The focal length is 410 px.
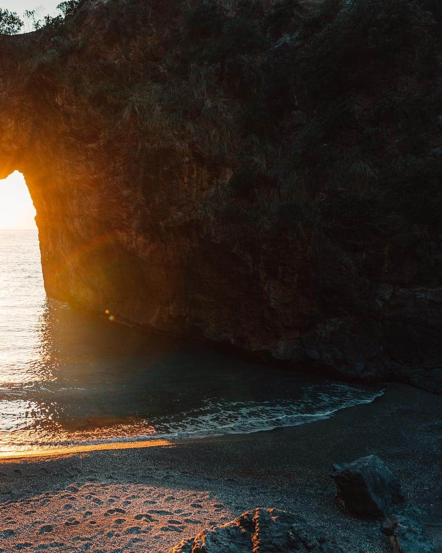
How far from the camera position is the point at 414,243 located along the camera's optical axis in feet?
29.6

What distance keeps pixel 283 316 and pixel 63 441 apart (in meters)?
5.97

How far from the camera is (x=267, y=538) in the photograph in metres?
3.28

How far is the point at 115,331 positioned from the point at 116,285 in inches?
74.1

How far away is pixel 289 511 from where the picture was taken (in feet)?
14.3

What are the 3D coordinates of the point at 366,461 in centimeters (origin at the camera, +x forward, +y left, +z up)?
(460, -163, -208)

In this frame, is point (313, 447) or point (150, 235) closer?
point (313, 447)

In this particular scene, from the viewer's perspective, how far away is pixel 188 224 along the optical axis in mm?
11555

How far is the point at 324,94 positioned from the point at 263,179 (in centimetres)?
285

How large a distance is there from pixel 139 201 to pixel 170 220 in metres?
1.35

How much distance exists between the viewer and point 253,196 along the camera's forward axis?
10922 millimetres

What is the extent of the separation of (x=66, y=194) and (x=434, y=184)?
11988 mm

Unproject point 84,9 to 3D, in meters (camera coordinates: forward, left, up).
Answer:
(14.44, 4.80, 9.40)

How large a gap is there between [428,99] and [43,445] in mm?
10682

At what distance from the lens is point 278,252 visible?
1018cm

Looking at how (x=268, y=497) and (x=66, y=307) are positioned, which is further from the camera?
(x=66, y=307)

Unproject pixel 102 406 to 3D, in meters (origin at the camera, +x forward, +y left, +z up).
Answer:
(7.58, 2.20, -2.41)

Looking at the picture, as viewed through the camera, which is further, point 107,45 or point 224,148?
point 107,45

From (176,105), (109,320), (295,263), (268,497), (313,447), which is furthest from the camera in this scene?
(109,320)

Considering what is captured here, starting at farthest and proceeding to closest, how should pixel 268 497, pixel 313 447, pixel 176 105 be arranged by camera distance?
pixel 176 105 → pixel 313 447 → pixel 268 497

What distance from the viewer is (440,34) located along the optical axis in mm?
10414

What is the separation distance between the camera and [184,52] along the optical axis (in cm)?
1332

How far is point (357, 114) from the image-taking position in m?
10.3
